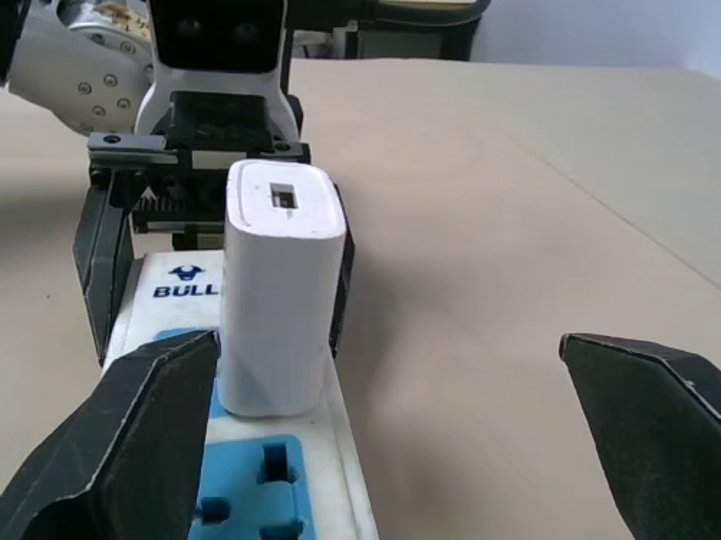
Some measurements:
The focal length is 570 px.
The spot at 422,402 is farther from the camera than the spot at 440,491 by 0.032m.
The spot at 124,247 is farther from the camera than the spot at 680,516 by 0.101m.
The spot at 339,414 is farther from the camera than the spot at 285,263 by 0.023m.
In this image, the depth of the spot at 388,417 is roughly 0.182m.
